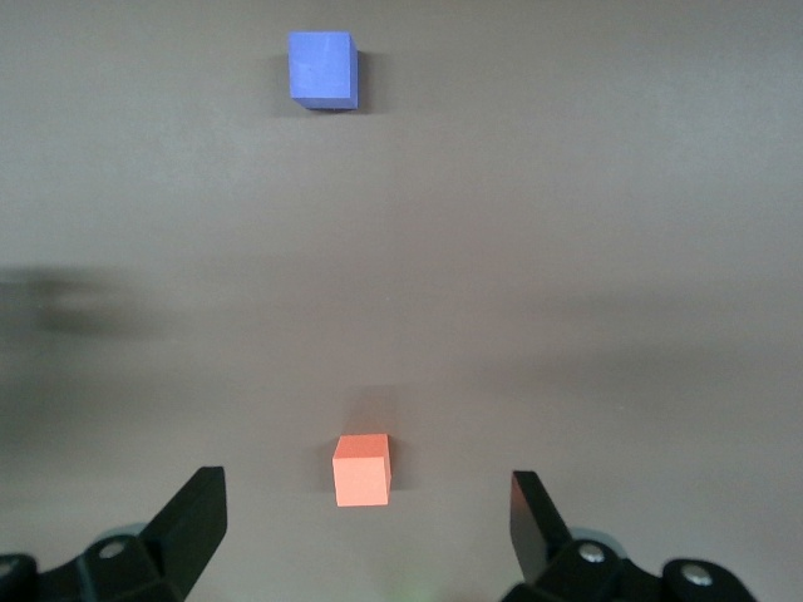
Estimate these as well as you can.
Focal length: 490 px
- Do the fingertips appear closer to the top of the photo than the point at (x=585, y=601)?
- yes
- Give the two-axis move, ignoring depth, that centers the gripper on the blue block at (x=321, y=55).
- 2.5 inches left, 10.2 inches up
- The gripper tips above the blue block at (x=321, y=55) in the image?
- no
